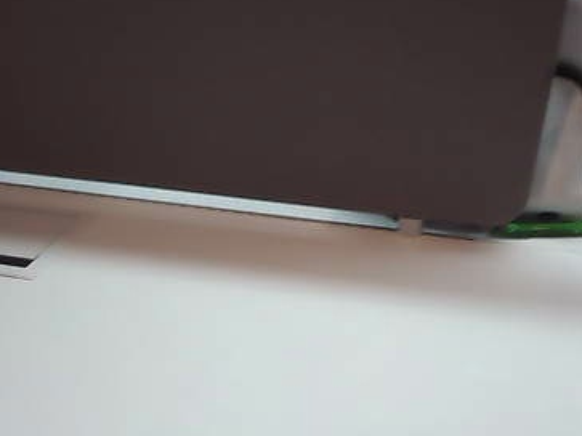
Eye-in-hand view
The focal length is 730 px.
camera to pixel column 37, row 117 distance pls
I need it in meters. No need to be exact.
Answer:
0.71 m
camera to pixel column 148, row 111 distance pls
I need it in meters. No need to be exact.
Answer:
0.68 m
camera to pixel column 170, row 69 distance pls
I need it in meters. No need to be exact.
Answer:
0.65 m
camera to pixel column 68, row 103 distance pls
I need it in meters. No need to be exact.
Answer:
0.70 m
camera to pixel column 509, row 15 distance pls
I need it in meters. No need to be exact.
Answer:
0.55 m
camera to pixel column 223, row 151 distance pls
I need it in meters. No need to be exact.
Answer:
0.68 m
